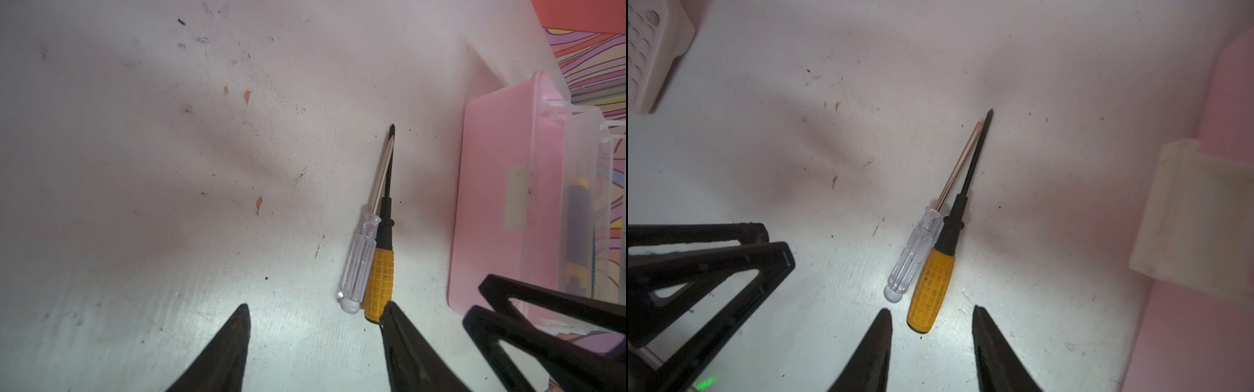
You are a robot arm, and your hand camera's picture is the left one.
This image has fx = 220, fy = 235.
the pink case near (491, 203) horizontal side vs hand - Right
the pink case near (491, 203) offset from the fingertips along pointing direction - 142mm
